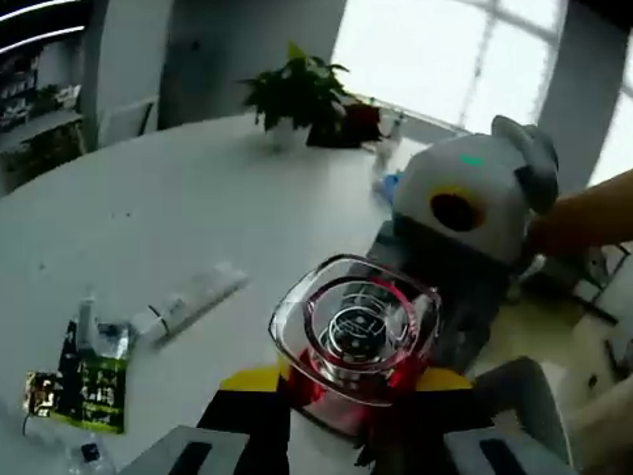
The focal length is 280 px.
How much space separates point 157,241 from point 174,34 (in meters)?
3.24

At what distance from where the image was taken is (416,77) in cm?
179.2

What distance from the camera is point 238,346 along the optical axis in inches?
12.20

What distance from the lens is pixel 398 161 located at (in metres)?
1.11

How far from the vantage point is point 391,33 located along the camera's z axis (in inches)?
66.45

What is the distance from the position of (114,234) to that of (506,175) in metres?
0.57

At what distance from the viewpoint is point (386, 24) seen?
5.461 ft

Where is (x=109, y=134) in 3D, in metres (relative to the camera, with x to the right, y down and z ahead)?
(-1.014, -0.507, 0.997)

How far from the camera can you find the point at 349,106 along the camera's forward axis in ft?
4.04

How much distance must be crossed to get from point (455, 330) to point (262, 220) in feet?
1.52

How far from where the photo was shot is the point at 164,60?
2.41 metres

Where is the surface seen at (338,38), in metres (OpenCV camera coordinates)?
(0.146, -1.628, 1.840)

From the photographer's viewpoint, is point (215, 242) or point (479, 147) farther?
point (215, 242)

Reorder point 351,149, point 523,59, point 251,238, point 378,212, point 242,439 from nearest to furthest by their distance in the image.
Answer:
point 242,439 → point 251,238 → point 378,212 → point 351,149 → point 523,59

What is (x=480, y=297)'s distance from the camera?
13.6 cm

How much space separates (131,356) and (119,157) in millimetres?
764

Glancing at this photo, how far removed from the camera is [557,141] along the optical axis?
1.43 metres

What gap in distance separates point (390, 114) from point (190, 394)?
159.8 cm

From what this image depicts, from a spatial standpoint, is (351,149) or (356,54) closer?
(351,149)

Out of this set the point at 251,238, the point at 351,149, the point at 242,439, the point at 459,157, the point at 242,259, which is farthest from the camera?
the point at 351,149

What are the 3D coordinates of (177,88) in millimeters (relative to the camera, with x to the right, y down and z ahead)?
(-1594, -1685, 2518)

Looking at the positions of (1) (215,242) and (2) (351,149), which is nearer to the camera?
(1) (215,242)

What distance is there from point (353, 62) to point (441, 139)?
3.083 ft
